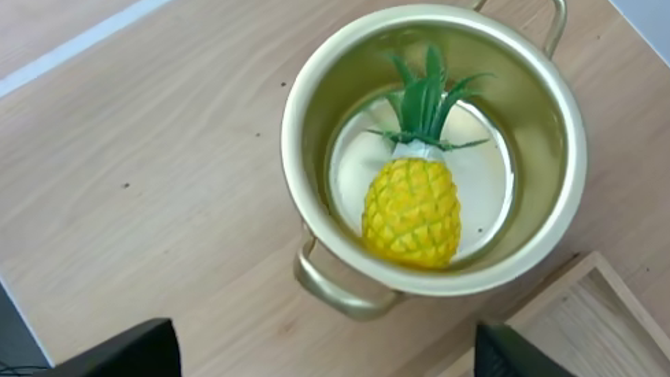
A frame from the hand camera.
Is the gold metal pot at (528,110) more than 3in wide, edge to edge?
Yes

